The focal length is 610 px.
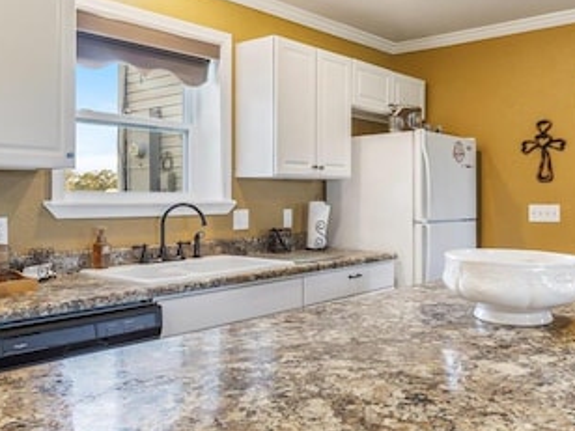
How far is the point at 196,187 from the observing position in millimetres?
3443

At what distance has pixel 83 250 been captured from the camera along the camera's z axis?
2.87 meters

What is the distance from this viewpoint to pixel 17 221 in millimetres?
2653

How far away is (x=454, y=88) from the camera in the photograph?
4.32 metres

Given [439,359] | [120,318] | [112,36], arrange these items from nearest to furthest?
[439,359], [120,318], [112,36]

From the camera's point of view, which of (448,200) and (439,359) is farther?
(448,200)

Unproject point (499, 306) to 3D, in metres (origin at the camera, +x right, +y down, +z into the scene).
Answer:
(0.50, 0.22, 1.41)

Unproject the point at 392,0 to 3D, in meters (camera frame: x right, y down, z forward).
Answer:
(0.64, -1.30, 3.59)

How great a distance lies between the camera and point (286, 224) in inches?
151

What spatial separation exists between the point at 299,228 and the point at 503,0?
74.4 inches

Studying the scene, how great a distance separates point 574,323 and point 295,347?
0.70m

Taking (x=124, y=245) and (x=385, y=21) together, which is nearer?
(x=124, y=245)

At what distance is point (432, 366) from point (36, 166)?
1.90 metres

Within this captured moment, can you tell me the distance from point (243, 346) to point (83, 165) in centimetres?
199

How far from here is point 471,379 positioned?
3.32 feet

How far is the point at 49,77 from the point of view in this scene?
8.02ft

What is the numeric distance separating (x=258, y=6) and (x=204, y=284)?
1.86 meters

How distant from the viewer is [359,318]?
1.54 metres

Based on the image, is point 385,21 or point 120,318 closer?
point 120,318

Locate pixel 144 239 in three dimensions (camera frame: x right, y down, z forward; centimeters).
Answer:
(-71, 12, 312)

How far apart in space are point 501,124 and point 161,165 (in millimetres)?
2320

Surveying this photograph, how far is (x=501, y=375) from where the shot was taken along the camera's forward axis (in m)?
1.03

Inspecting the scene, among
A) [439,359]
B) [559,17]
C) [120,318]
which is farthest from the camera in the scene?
[559,17]
